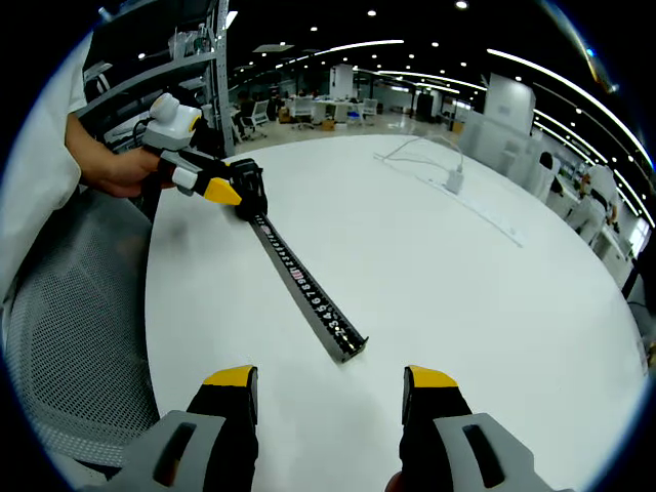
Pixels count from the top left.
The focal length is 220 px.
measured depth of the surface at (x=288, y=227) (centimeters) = 29
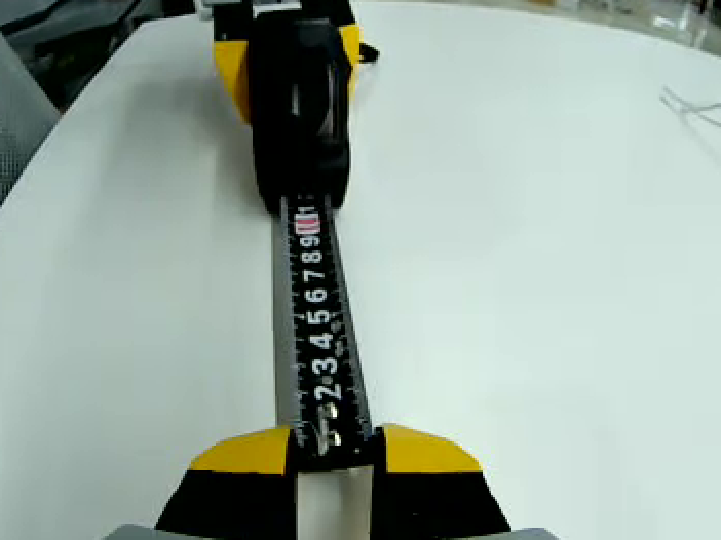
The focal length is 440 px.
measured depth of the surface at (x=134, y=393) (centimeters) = 14
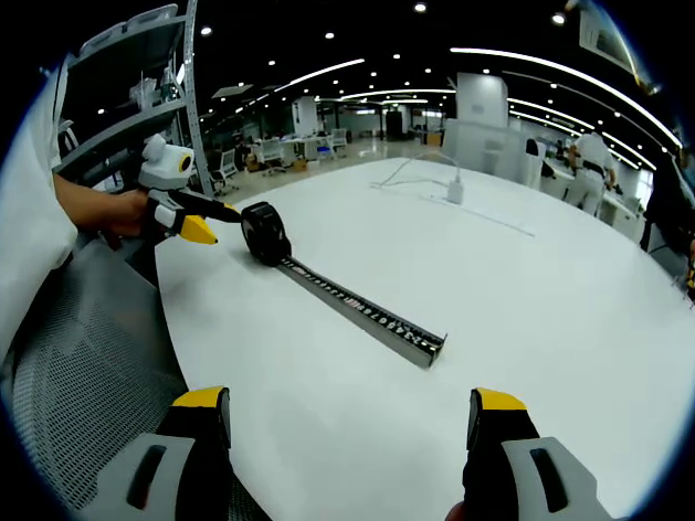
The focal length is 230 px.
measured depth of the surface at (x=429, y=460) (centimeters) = 11
